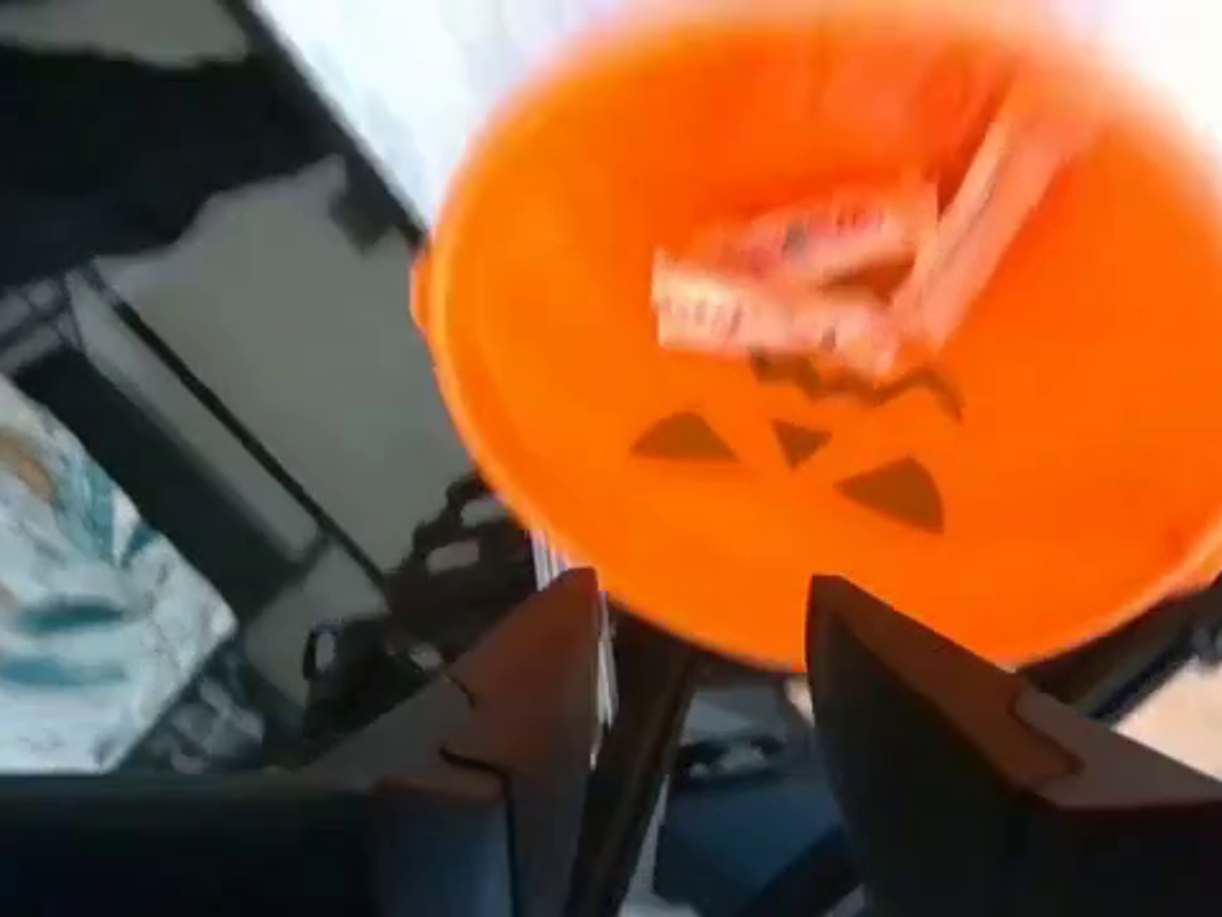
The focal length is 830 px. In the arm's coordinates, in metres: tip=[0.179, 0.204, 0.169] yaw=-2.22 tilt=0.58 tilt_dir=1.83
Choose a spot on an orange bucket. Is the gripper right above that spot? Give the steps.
Orange bucket: at (1037, 510)
Where the gripper would land: (904, 125)
Gap right in the picture ≈ 0.053 m
Gap up in the picture ≈ -0.049 m
Picture right, in the arm's axes = (cos(yaw), sin(yaw)) = (cos(-2.22), sin(-2.22)) = (-0.605, -0.797)
Picture up, in the arm's axes = (-sin(yaw), cos(yaw)) = (0.797, -0.605)
Move = gap right × picture right + gap up × picture up = 0.053 × (-0.605, -0.797) + (-0.049) × (0.797, -0.605) = (-0.071, -0.013) m
New position = tip + move = (0.179, 0.204) + (-0.071, -0.013) = (0.108, 0.191) m
Length of the move = √((-0.071)² + (-0.013)²) = 0.072 m
Lined up (within 0.02 m)? 0.072 ≥ 0.02, so no
